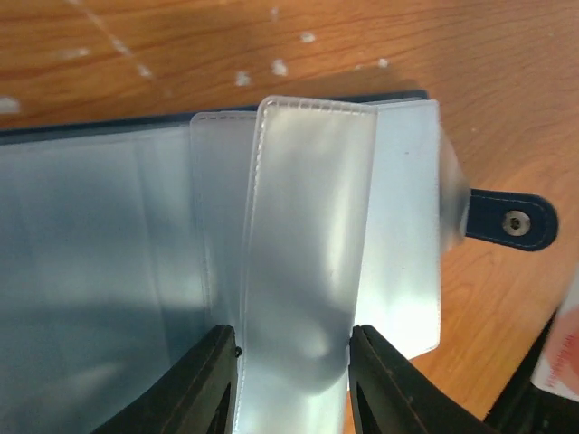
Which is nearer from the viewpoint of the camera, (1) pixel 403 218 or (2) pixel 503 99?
(1) pixel 403 218

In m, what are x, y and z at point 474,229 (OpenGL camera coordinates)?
(0.080, -0.005, -0.149)

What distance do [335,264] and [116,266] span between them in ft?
0.171

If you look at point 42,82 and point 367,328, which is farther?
point 367,328

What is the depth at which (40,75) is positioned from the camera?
6.6cm

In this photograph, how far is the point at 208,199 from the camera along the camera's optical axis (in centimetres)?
8.6

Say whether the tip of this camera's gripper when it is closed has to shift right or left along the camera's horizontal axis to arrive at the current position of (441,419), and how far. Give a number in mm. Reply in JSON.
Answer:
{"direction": "right", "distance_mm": 22}

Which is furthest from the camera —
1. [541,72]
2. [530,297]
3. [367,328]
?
[530,297]

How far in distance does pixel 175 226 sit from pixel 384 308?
0.242ft

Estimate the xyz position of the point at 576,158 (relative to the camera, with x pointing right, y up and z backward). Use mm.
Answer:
(233, 48, -281)

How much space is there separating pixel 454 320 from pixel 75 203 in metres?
0.197

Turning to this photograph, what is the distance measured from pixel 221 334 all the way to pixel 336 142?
0.054 metres

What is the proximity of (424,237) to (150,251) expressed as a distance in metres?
0.088

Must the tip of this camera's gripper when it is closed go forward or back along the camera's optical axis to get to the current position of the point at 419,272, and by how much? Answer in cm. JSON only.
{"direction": "forward", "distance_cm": 2.8}

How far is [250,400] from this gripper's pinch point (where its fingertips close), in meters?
0.019

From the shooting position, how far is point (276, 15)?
0.093 m

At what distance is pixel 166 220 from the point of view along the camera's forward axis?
0.084 m

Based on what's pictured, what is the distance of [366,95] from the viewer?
0.120m

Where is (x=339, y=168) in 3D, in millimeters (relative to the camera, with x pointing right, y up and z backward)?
(13, 12, -85)

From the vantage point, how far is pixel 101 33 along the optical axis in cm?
7.0

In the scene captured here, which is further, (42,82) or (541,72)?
(541,72)

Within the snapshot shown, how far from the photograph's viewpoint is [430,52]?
0.450 feet

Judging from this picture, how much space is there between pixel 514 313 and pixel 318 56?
25.5 cm

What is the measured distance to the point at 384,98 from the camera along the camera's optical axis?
0.413 ft

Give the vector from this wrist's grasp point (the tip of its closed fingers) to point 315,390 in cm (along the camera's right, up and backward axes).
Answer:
(0.7, -1.2, -0.2)

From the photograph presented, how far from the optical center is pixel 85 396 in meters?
0.082

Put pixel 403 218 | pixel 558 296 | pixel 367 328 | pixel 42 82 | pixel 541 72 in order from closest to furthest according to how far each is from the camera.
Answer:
1. pixel 42 82
2. pixel 367 328
3. pixel 403 218
4. pixel 541 72
5. pixel 558 296
